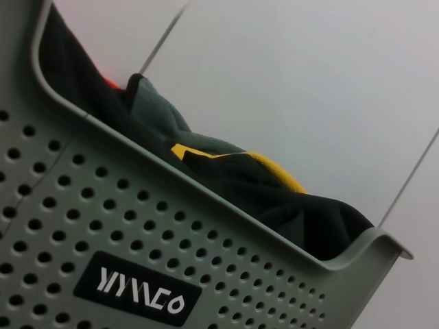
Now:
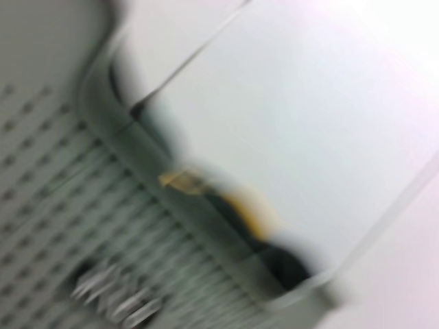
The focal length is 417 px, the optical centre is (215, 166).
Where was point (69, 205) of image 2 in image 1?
[46, 218]
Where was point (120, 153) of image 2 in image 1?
[94, 148]
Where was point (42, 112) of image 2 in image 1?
out of view
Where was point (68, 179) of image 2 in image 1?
[37, 189]
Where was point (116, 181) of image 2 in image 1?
[96, 181]
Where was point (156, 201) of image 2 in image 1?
[150, 195]
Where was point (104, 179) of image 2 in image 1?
[81, 181]
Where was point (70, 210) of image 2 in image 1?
[49, 224]
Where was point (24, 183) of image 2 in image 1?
out of view
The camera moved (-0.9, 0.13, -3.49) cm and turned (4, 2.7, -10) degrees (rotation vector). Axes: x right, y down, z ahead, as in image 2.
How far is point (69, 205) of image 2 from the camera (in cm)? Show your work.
In image 1: (46, 218)
Lens distortion: small
Corrected for the turn = (46, 218) rotated by (-4, -2.7, 10) degrees = (12, 216)
Disparity in x = 12 - 69 = -57 px
Pixels from centre = 12 - 215 = -203 px
Depth = (focal length · move right - pixels from centre · move ahead) / disparity = (417 · (-0.9) - (-203) · (-3.49)) / (-57) = (-375.3 - 708.47) / (-57) = -1083.77 / (-57) = 19.0 cm
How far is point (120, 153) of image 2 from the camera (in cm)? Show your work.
In image 1: (94, 148)
Lens distortion: small
Corrected for the turn = (94, 148) rotated by (-4, -2.7, 10) degrees = (75, 154)
Disparity in x = 75 - 120 = -45 px
Pixels from centre = 75 - 215 = -140 px
Depth = (focal length · move right - pixels from centre · move ahead) / disparity = (417 · (-0.9) - (-140) · (-3.49)) / (-45) = (-375.3 - 488.6) / (-45) = -863.9 / (-45) = 19.2 cm
